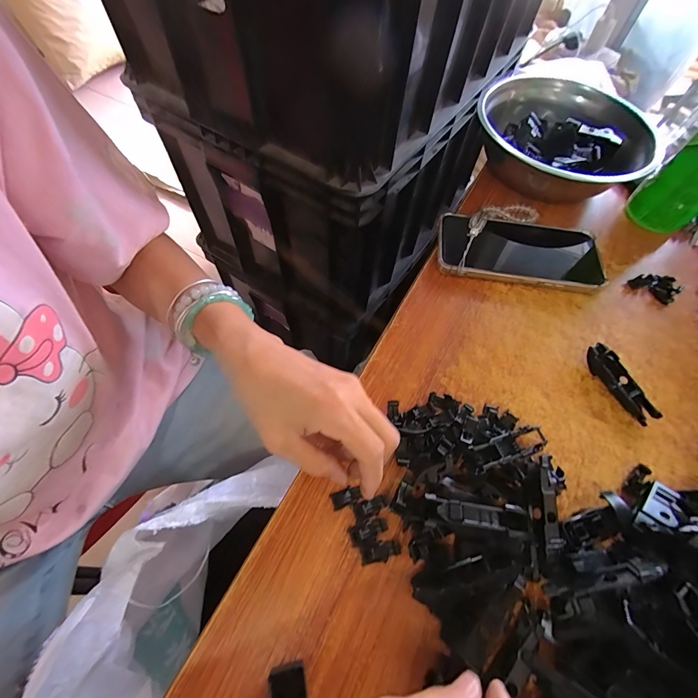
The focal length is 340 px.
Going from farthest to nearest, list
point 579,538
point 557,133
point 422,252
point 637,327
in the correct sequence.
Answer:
point 422,252 > point 557,133 > point 637,327 > point 579,538

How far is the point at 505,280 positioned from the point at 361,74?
24.6cm

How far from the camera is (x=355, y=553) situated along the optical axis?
229 mm

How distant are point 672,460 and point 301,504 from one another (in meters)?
0.294

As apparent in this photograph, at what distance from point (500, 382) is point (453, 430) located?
0.233 feet

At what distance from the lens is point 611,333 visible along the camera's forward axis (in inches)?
12.70

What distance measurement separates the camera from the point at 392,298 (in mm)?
862

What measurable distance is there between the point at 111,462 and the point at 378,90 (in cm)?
44.0

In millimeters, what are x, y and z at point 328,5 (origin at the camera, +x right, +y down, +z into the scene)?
(-18, -299, 295)

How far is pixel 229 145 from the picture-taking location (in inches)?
17.02

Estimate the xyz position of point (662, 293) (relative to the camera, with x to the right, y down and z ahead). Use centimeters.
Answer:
(31.6, -5.6, 34.2)

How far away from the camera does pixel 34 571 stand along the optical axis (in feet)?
0.995

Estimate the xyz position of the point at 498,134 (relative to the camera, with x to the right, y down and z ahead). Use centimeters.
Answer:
(15.9, -22.7, 36.1)

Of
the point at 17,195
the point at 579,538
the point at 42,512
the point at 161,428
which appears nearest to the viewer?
the point at 17,195

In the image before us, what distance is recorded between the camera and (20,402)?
210mm

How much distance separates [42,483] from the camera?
26.0cm

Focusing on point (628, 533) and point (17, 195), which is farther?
point (628, 533)

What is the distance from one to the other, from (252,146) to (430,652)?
0.502 meters

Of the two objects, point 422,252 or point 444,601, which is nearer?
point 444,601

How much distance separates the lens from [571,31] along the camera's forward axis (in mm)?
774

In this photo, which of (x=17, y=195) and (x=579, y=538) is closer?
(x=17, y=195)

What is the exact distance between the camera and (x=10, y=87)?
0.164m

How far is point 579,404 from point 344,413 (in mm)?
219
